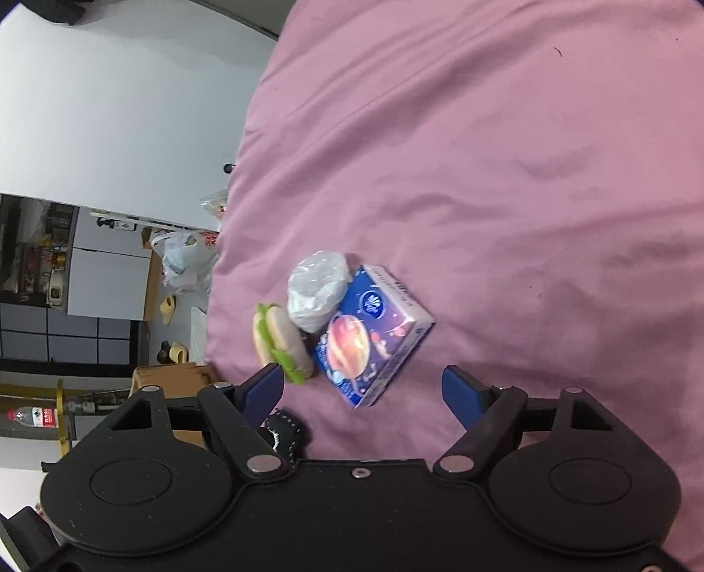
At what distance from the camera does the bag at pixel [316, 291] appear? Measure in mm. A rough figure will do. Leave out the unit. It may not be in the frame, in which case answer not visible.
=> 181
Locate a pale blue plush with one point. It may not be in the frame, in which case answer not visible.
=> not visible
Which is at a greater distance from the camera, pixel [126, 387] or pixel [185, 281]?
=> pixel [126, 387]
